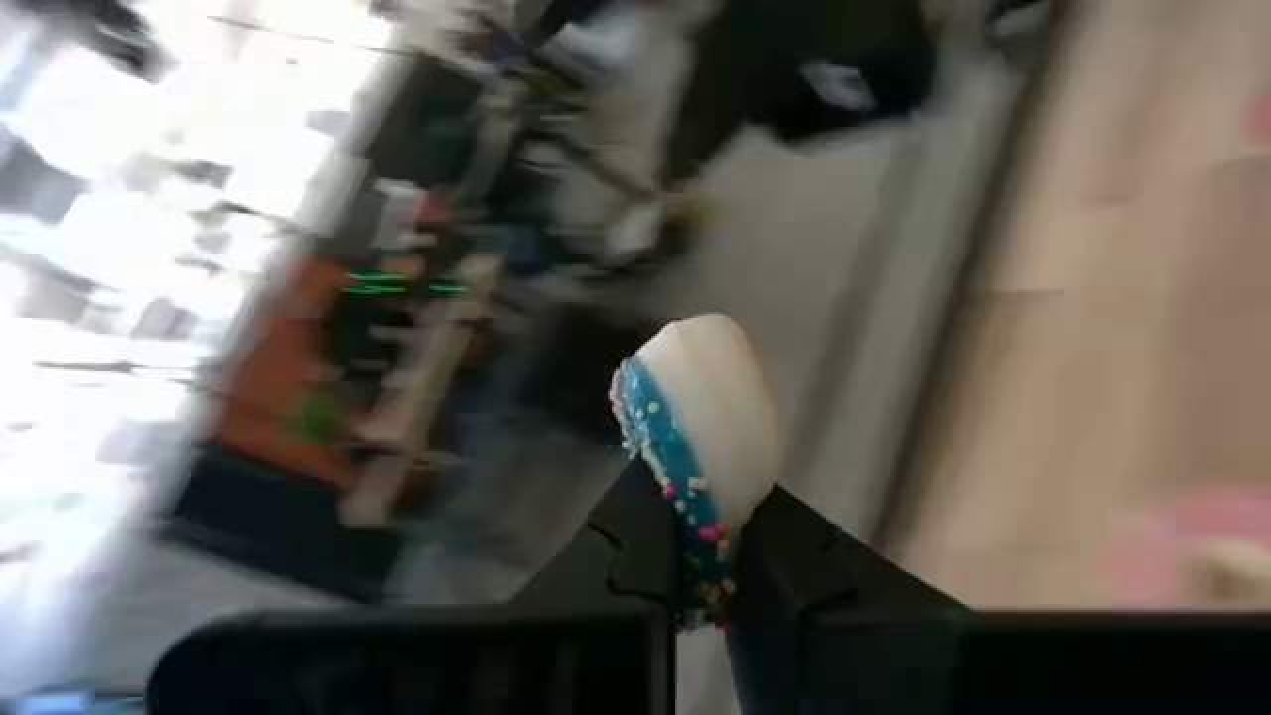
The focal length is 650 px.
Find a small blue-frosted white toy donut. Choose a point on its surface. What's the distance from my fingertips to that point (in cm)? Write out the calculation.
Where the fingertips would meet: pixel (700, 474), depth ~ 11.0 cm
Small blue-frosted white toy donut: pixel (690, 398), depth ~ 8.4 cm
Forward = object depth - fingertip depth = 8.4 - 11.0 = -2.6 cm
Right of the fingertips ~ -0.4 cm
Down from the fingertips ~ -1.4 cm
Total distance = sqrt(forward**2 + right**2 + down**2) = sqrt((-2.6)**2 + (-0.4)**2 + (-1.4)**2) = 3.0 cm
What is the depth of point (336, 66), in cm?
303.5
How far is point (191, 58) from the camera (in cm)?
289.3
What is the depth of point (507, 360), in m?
3.084
